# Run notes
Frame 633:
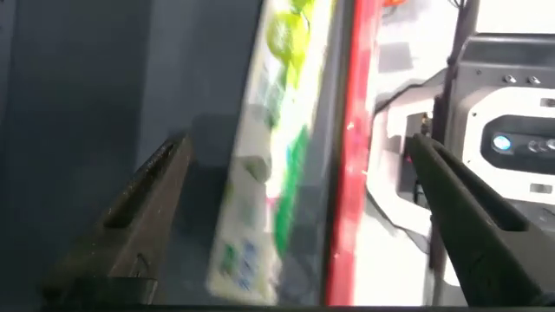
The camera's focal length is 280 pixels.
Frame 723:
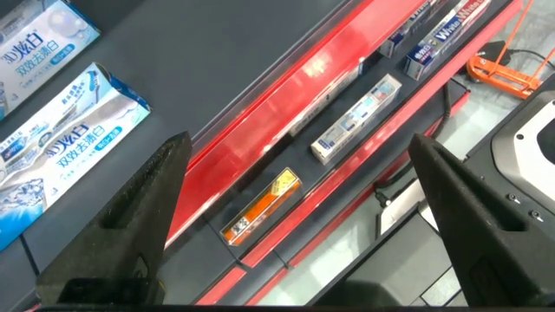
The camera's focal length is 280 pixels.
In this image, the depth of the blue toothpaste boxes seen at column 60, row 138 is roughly 18.6 cm.
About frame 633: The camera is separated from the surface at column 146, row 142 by 22.0 cm.
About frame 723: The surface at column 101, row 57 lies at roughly 24.9 cm from the camera.
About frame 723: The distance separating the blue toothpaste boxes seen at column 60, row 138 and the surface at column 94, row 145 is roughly 2.3 cm.
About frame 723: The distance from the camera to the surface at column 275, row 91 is 20.9 cm.
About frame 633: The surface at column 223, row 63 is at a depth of 20.4 cm.
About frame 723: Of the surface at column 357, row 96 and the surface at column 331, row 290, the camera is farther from the surface at column 357, row 96.
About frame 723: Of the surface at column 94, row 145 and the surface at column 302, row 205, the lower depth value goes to the surface at column 94, row 145.
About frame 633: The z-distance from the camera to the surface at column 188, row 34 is 20.8 cm.
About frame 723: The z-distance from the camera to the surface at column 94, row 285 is 6.5 cm.
